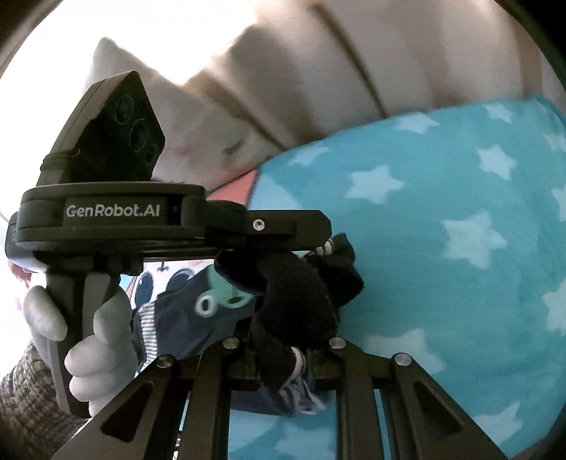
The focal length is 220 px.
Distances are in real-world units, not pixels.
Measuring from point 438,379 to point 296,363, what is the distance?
0.11 m

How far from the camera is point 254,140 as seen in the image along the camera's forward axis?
303 millimetres

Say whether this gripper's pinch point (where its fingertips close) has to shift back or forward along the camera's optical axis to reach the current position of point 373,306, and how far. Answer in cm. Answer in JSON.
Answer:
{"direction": "forward", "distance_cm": 2.5}

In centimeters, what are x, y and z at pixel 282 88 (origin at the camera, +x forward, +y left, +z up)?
(23.6, -0.3, 20.6)

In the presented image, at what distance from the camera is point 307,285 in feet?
0.32

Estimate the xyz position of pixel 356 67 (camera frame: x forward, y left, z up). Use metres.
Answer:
(0.191, -0.095, 0.218)

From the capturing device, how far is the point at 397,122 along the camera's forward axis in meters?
0.22

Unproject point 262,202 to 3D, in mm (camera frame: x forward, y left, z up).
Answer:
(283, 23, 53)

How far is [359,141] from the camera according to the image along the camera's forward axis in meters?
0.24

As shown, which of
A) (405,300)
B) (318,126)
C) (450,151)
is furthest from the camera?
(318,126)

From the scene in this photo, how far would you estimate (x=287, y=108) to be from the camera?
26.7 cm

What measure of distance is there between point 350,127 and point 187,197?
29.9 centimetres

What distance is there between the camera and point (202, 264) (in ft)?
0.99

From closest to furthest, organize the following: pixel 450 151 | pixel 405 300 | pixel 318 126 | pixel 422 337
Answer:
1. pixel 422 337
2. pixel 405 300
3. pixel 450 151
4. pixel 318 126

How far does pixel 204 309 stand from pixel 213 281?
34 millimetres

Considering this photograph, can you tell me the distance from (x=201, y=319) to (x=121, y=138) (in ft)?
0.66

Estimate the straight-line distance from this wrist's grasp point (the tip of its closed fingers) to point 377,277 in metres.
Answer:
0.09

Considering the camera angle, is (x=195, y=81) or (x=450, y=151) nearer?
(x=450, y=151)

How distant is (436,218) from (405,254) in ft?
0.15

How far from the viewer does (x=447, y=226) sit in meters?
0.14

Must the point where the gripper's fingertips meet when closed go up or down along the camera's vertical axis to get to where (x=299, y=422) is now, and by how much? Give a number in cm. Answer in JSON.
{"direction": "down", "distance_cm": 11.3}

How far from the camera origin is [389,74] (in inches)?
7.48

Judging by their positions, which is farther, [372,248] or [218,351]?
[372,248]

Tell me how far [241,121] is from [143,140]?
0.662 feet

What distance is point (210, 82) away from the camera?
212mm

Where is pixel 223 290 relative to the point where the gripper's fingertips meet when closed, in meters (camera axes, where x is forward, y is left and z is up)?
(0.099, 0.064, -0.015)

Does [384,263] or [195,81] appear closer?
[384,263]
